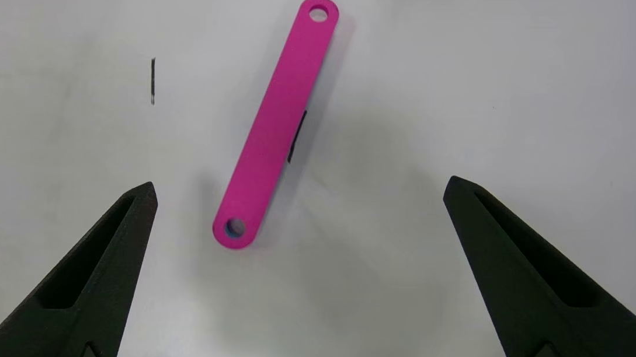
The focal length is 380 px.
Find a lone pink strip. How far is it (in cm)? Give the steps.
Location: (274, 126)
Edges: (256, 114), (299, 131)
Size in the image = sqrt((299 - 256)^2 + (131 - 114)^2) = 46 px
True size: about 2.1 cm
Distance from the camera = focal length * true size / size in the image = 380 * 2.1 / 46 = 17.3 cm
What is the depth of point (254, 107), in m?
0.189
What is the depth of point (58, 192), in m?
0.182
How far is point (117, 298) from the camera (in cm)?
9.4
